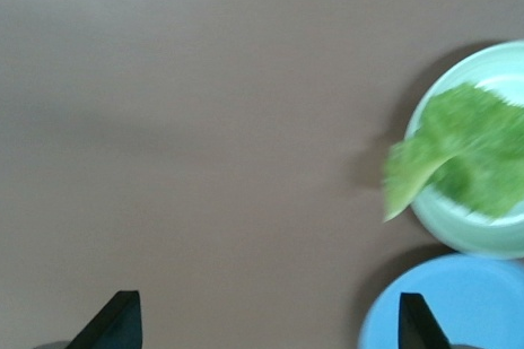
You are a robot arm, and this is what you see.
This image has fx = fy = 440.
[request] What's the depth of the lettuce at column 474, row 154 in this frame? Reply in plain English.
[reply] 0.39 m, roughly.
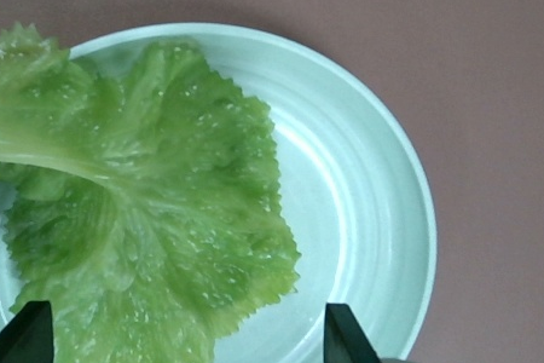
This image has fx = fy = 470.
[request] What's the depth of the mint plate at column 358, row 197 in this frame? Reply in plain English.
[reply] 0.20 m, roughly.
